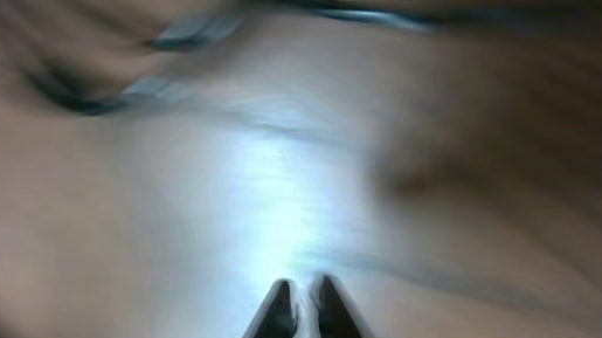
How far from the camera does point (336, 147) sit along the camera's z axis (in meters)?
0.120

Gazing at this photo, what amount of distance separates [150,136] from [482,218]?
11.6 cm

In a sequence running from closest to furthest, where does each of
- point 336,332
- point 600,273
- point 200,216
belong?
1. point 336,332
2. point 600,273
3. point 200,216

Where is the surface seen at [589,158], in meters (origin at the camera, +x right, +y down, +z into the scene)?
(0.077, -0.003, 0.101)

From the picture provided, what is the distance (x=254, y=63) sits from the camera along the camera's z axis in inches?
4.72

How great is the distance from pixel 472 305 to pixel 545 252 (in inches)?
1.10

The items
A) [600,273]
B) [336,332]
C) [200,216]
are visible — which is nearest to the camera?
[336,332]

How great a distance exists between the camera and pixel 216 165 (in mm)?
134

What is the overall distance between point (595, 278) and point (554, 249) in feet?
0.046

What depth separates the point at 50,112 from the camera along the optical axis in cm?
14.9

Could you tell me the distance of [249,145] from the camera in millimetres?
128

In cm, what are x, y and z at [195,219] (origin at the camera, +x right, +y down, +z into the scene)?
(-4.0, 1.9, 14.3)

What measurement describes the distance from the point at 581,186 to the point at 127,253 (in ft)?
0.534

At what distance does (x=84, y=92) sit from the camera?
5.58 inches

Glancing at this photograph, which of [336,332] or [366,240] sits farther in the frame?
[366,240]

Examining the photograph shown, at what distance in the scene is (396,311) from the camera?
5.11 inches

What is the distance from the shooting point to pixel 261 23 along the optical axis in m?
0.116

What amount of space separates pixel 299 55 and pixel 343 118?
0.075ft

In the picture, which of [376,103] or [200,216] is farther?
[200,216]

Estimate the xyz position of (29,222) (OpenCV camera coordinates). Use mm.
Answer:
(-125, 25, 171)

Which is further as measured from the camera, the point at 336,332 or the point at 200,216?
the point at 200,216

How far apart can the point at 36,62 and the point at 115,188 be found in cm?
5.6

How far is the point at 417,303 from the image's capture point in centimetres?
12.7
